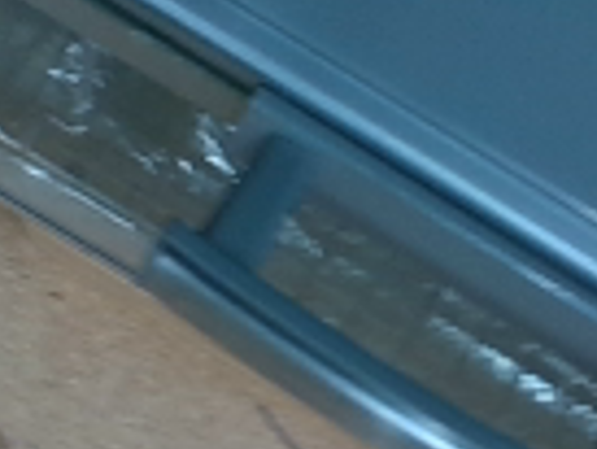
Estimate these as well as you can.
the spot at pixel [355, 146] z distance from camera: 29.4 cm
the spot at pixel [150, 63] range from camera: 30.3 cm
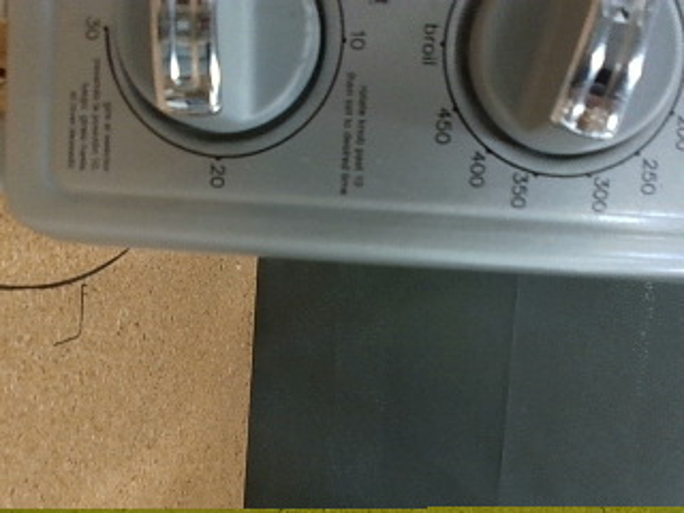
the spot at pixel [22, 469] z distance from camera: 25.2 cm
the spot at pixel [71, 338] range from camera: 27.7 cm
